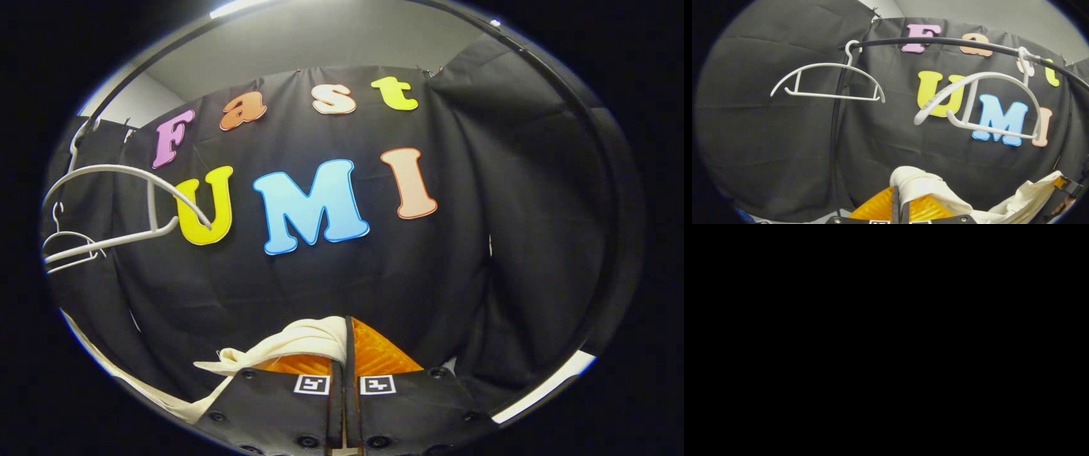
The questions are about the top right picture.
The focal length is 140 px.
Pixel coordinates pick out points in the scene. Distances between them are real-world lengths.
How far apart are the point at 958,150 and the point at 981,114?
30.0 centimetres

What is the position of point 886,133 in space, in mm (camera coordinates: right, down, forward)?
(-30, 160, 921)

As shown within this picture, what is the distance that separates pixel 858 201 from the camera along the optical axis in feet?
3.19

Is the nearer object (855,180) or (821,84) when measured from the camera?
(821,84)

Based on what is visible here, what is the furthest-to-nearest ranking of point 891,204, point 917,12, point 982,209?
point 917,12 → point 982,209 → point 891,204

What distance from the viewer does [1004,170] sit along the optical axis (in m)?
0.58

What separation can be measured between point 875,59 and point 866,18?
0.54m

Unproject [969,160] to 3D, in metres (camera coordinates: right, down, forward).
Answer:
(0.471, 0.329, 0.689)

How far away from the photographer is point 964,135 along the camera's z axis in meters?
0.72

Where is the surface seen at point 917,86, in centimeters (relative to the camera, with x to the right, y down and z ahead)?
(17.7, -19.6, 90.9)

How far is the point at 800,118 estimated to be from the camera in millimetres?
740

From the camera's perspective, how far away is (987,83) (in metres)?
0.73

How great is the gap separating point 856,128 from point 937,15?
2.63 meters

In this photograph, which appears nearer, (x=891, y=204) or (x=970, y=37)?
(x=891, y=204)

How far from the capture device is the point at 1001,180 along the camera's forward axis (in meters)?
0.58

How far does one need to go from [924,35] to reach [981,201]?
1.48m

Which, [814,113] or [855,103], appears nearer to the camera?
[814,113]

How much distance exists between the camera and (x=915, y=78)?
92.4 cm

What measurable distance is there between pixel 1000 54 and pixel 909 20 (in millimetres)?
828

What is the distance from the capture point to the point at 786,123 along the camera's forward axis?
65.4 cm

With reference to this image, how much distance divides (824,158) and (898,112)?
67.3 cm

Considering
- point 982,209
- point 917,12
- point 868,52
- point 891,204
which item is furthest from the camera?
point 917,12

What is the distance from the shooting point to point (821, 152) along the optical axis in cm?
87.8
